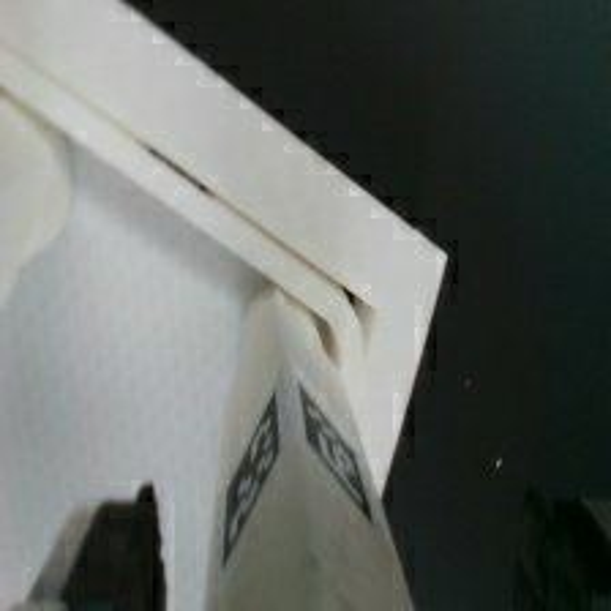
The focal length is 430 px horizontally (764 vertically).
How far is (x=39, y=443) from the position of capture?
17.5 centimetres

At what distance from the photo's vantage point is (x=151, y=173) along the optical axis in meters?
0.141

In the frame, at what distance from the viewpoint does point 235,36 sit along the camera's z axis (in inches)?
6.53

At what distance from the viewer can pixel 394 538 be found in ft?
0.677

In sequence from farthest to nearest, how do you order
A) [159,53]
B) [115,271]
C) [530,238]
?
[530,238] > [115,271] > [159,53]

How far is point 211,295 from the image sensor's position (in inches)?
6.92

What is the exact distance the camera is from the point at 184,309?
0.574ft

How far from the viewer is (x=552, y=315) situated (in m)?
0.201

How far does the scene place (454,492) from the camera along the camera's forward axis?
207mm

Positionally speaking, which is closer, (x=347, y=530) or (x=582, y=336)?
(x=347, y=530)

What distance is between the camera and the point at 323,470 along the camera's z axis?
0.286ft

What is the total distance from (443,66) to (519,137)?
4.0cm

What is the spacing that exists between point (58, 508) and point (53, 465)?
0.44 inches

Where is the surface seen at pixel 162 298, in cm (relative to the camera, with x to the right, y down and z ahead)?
(-5.9, 0.0, 17.3)

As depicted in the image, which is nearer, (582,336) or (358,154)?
(358,154)

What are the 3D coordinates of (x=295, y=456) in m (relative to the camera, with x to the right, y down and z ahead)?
(-0.003, 0.017, 0.083)

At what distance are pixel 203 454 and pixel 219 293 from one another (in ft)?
0.133

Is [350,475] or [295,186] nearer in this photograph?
[350,475]

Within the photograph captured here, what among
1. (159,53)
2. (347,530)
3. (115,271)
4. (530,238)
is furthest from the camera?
(530,238)

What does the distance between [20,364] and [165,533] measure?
0.069 metres

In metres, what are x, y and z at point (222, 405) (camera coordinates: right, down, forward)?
(-0.037, 0.025, 0.183)

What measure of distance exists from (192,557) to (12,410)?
7.9 cm

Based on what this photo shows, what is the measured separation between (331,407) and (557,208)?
0.141 meters
